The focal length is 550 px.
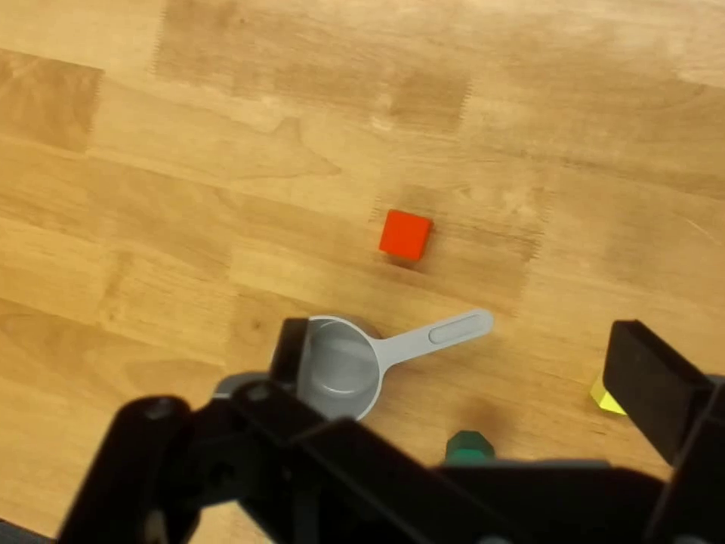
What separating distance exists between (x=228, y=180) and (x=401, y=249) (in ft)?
0.546

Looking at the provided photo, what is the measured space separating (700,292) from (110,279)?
0.489 m

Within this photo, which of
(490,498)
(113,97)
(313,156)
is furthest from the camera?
(113,97)

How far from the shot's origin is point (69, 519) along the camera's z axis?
81 mm

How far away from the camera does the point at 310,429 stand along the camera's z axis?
0.317 feet

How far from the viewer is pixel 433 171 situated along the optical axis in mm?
442

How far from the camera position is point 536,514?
0.279ft

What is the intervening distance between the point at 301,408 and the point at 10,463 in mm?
573

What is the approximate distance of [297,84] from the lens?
458 mm

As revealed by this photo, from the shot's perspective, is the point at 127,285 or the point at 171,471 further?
the point at 127,285

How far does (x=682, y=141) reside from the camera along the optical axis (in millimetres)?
406

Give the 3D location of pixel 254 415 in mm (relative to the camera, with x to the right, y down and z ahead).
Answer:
(-21, 28, 107)

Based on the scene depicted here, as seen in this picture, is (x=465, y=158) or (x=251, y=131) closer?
(x=465, y=158)

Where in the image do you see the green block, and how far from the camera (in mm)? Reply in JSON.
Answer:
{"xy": [469, 445], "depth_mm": 422}

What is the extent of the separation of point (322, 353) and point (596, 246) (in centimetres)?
23.3

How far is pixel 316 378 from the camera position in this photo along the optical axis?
0.470m

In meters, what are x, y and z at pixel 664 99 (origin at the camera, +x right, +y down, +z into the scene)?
(0.219, -0.125, 0.406)

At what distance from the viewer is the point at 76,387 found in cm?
52.2
